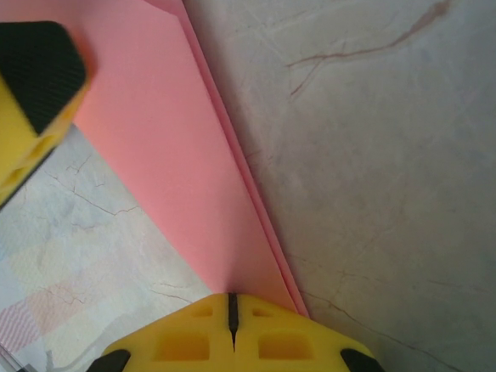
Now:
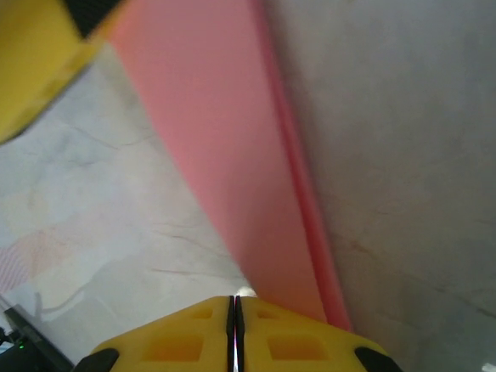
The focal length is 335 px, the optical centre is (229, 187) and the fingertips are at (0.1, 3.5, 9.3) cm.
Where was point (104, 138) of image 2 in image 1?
[102, 204]
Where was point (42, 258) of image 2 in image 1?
[51, 316]
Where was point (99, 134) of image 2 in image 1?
[98, 201]
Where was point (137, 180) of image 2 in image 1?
[134, 243]
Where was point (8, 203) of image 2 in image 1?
[19, 263]
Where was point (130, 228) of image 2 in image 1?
[130, 287]
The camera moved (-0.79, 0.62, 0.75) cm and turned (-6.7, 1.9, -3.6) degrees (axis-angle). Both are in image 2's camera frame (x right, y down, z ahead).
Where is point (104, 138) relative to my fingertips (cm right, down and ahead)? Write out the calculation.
In image 1: (102, 204)
Lens distortion: small
With the camera's turn undone = (102, 204) rotated by (6.7, -1.9, 3.6) degrees = (89, 156)
Shift in y = 156 - 138 = 18 px
Pixels from centre = 156 - 187 = -31 px
Depth = (focal length · move down - pixels from centre · move ahead) / shift = (335 · 0.62 - (-31) · 0.75) / 18 = (207.7 - (-23.25)) / 18 = 230.95 / 18 = 12.8 cm
Right of the camera = (x - centre x) · depth / focal length = (104 - 229) · 12.8 / 335 = -4.8 cm
Down from the camera = (y - centre y) · depth / focal length = (138 - 187) · 12.8 / 335 = -1.9 cm
From the fingertips = (right, down, depth) - fingertips = (-4.8, -1.9, 12.8) - (0.1, 3.5, 9.3) = (-4.9, -5.4, 3.5) cm
Between the fingers? no
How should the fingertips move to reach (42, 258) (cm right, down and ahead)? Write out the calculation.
In image 1: (51, 316)
Lens distortion: small
With the camera's turn undone = (51, 316) rotated by (6.7, -1.9, 3.6) degrees = (37, 263)
Shift in x = 37 - 42 = -5 px, too small to triangulate
Depth ≈ 24.2 cm
Right of the camera ≈ -13.7 cm
Down from the camera ≈ 5.2 cm
From the fingertips = (right, down, depth) - fingertips = (-13.7, 5.2, 24.2) - (0.1, 3.5, 9.3) = (-13.8, 1.7, 14.9) cm
Between the fingers? no
